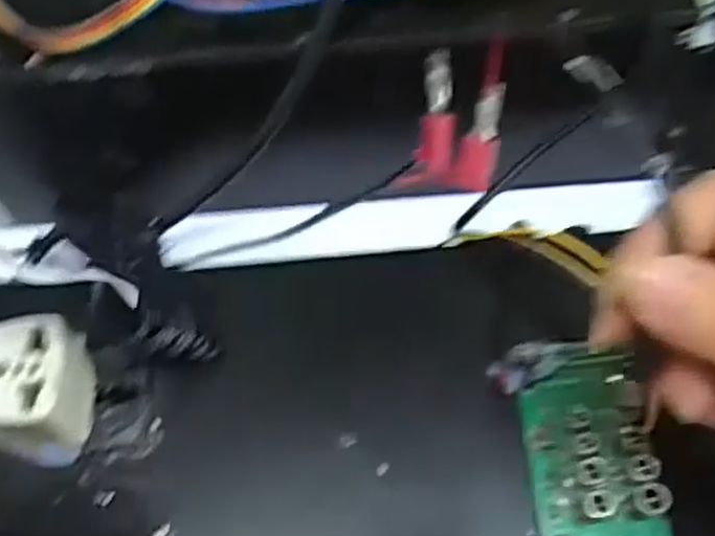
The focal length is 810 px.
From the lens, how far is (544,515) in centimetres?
26.5

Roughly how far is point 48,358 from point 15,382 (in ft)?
0.042

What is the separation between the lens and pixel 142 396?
0.945 feet

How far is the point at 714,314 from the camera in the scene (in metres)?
0.185

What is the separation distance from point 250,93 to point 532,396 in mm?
165

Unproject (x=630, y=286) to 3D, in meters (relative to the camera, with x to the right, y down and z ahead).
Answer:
(0.065, 0.004, 0.194)

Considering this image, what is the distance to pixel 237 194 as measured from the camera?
37.7 centimetres

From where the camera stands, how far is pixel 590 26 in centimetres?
30.2

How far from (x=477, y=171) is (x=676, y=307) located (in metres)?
0.085

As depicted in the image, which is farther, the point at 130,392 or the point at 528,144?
the point at 528,144

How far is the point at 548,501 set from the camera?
0.267 metres

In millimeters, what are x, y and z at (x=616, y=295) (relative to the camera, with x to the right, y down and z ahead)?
(62, 7, 196)

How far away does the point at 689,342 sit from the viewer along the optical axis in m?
0.188

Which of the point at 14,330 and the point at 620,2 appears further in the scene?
the point at 620,2

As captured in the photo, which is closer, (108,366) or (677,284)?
(677,284)

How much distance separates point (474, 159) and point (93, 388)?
6.11 inches

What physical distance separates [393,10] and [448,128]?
90mm

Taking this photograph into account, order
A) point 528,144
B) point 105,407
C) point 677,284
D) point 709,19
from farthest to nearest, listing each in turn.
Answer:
point 709,19, point 528,144, point 105,407, point 677,284

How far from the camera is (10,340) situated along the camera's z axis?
268mm

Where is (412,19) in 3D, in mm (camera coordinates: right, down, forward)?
(21, -95, 311)

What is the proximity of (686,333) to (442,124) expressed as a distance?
0.093 metres

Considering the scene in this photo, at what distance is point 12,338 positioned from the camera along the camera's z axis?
0.268 metres

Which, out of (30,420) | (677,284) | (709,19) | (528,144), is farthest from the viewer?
(709,19)
